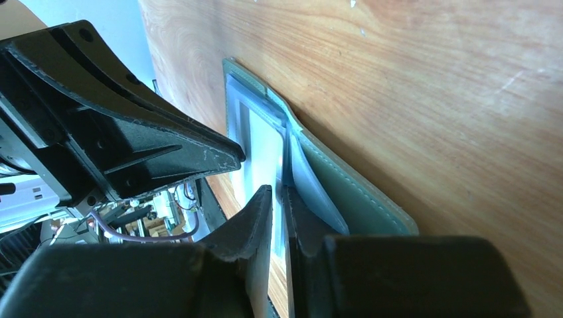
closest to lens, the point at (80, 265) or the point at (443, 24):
point at (80, 265)
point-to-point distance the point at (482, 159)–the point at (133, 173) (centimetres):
18.3
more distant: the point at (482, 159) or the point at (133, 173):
point at (133, 173)
